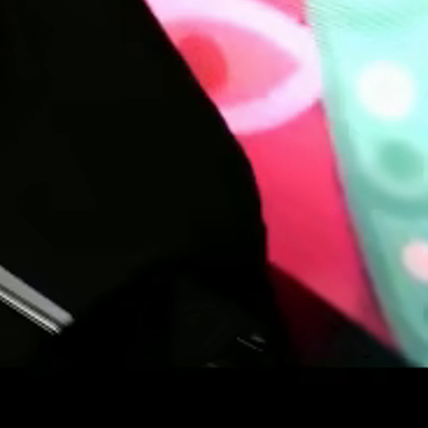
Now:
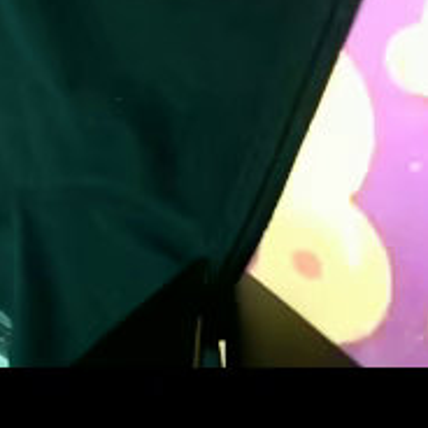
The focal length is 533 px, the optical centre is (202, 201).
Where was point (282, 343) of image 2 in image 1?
on the gripper
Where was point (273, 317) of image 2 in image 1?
on the gripper
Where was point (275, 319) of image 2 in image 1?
on the gripper
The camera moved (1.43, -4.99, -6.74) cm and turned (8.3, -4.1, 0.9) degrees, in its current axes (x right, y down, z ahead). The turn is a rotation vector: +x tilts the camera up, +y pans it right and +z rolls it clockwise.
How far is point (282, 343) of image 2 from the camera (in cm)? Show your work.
Same point in image 1: it moves with the camera, so can't triangulate
Estimated depth ≈ 10.8 cm
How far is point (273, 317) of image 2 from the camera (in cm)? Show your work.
Same point in image 1: it moves with the camera, so can't triangulate
Estimated depth ≈ 12.1 cm
